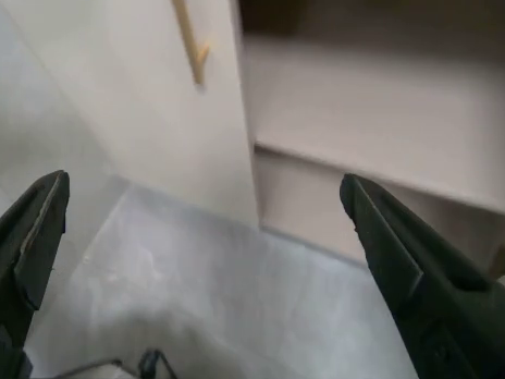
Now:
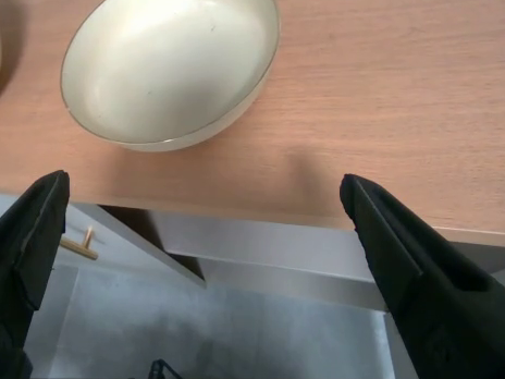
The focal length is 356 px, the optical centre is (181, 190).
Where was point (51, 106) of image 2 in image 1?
out of view
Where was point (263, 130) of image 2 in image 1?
out of view
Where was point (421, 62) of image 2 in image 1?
out of view
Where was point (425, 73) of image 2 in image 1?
out of view
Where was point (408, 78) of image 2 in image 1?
out of view
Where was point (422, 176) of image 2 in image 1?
out of view
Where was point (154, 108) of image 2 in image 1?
out of view
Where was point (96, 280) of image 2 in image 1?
[145, 202]
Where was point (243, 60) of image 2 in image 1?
out of view
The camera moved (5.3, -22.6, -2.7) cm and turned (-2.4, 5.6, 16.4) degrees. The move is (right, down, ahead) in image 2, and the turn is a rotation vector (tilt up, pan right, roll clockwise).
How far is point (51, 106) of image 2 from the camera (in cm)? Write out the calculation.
Match in image 1: out of view, so can't triangulate
Depth ~ 29.3 cm
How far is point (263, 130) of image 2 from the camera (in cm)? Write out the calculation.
Match in image 1: out of view, so can't triangulate
Depth ~ 22.8 cm
